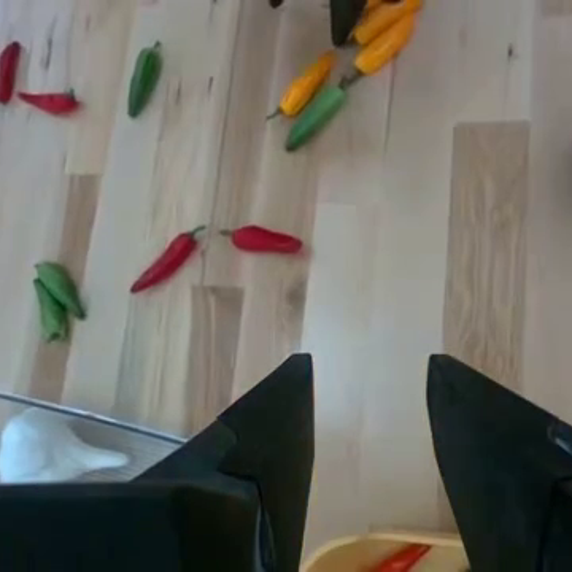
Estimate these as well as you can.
If the camera were pointing due north, would the green chilli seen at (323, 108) be east or west of the white garlic?
(A) west (B) east
B

Would lifting the white garlic straight up in the picture leave it on the right side of the image?
(A) yes (B) no
B

